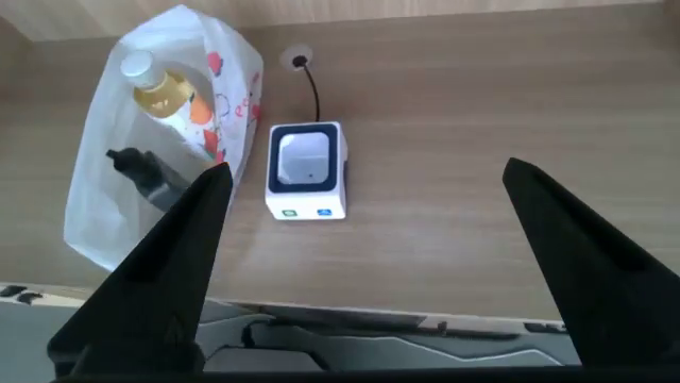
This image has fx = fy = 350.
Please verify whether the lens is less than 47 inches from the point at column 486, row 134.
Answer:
yes
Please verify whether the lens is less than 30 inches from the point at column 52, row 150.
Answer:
yes
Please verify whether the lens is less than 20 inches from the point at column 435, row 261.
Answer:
yes
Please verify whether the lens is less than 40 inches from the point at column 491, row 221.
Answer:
yes
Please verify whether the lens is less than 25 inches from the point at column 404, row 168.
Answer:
yes
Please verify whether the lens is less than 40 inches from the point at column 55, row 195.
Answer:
yes
